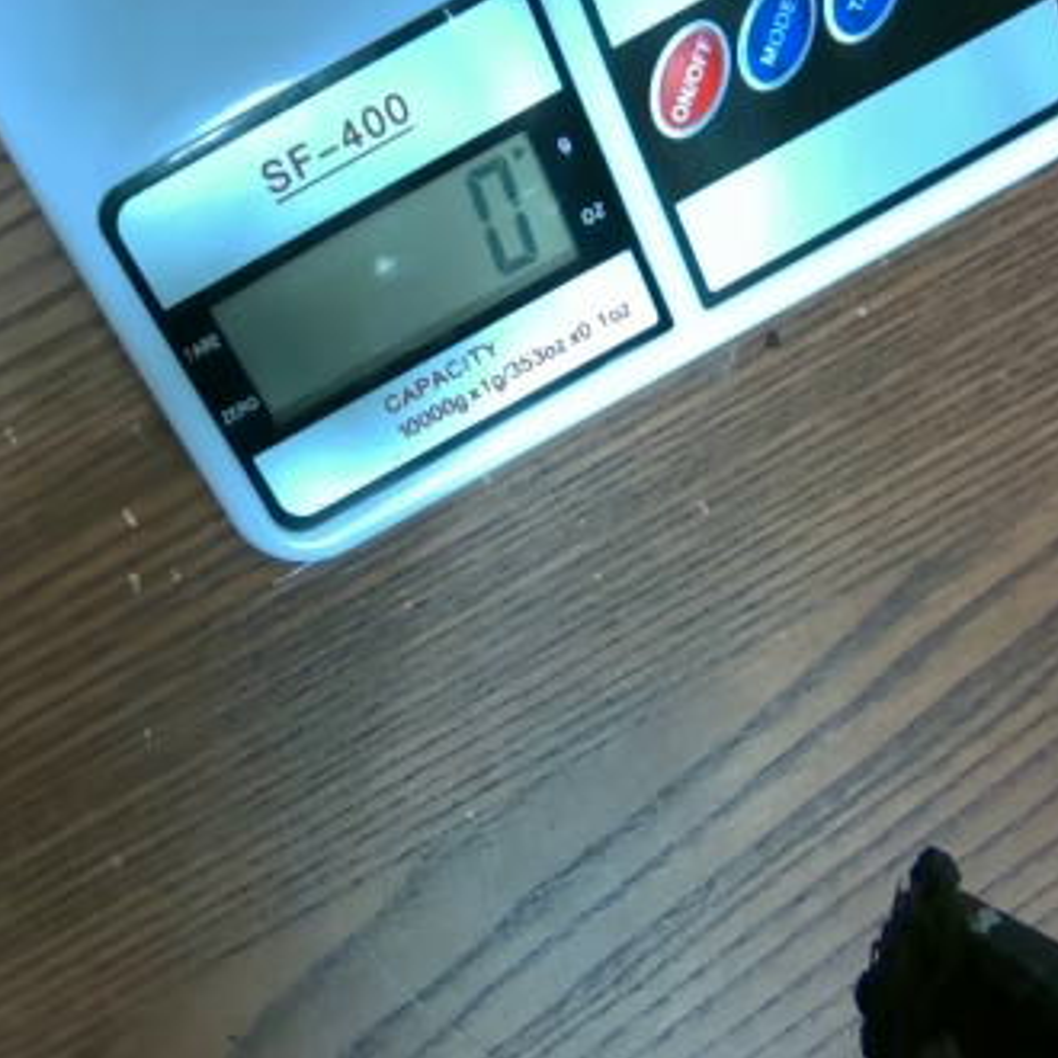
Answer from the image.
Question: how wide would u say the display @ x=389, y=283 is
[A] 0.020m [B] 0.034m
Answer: [A]

